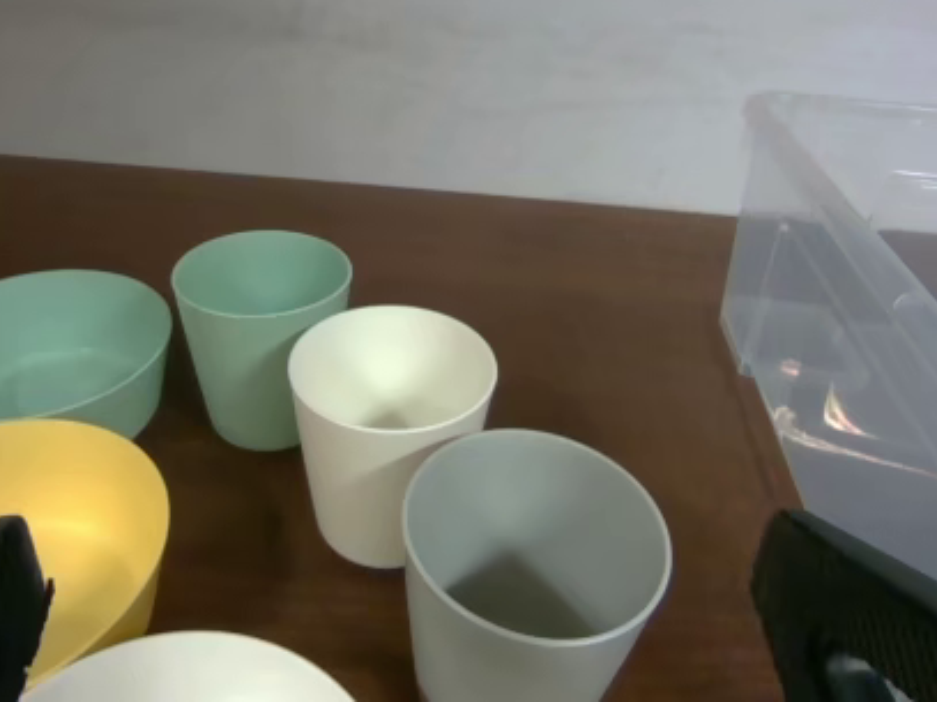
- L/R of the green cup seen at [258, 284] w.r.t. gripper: left
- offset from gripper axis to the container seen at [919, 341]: right by 5.7 inches, down by 1.3 inches
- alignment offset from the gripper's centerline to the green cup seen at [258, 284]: left by 2.9 inches, down by 3.5 inches
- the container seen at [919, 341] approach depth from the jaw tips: 4.4 inches
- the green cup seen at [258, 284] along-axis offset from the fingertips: 10.4 inches
